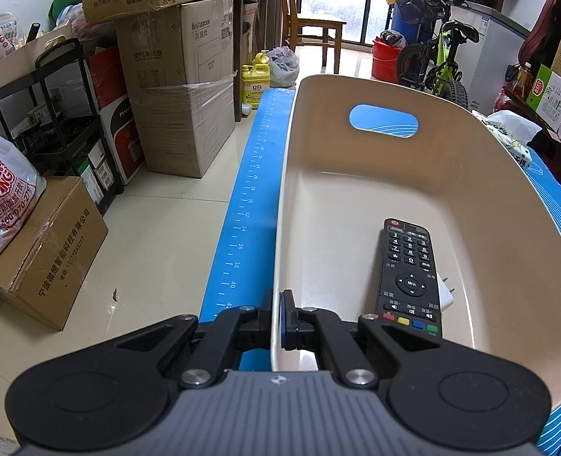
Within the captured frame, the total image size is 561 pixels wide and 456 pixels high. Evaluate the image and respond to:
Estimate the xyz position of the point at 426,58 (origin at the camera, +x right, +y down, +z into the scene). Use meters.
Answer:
(0.742, -0.860, 1.088)

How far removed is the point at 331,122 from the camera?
0.28 meters

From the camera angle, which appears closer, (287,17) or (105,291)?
(105,291)

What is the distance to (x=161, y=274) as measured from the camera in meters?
0.73

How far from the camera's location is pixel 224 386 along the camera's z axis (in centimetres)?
5.5

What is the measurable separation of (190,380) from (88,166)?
936 mm

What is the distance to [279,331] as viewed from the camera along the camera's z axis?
9.3 cm

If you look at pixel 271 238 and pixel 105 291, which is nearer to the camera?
pixel 271 238

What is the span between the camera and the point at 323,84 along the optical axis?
0.25 metres

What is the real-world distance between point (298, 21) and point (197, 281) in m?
1.65

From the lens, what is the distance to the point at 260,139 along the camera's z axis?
1.211 ft

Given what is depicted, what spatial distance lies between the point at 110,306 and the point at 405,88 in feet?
2.67

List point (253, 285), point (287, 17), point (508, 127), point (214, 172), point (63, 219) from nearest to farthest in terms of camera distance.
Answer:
point (253, 285) < point (508, 127) < point (63, 219) < point (214, 172) < point (287, 17)

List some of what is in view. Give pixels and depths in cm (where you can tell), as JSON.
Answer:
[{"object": "white plug adapter", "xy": [447, 294], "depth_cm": 20.7}, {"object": "bicycle", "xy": [439, 70], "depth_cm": 77.0}, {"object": "beige plastic bin", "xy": [466, 178], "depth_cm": 24.9}, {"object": "black shelf cart", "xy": [54, 125]}, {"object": "black remote control", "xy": [409, 276], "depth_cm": 19.7}]

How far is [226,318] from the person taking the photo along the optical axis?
9.0 cm

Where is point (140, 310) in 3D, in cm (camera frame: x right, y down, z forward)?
(-37.4, 22.0, 65.9)

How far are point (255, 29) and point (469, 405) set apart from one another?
1.77 meters

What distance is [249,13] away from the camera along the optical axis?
3.652 ft
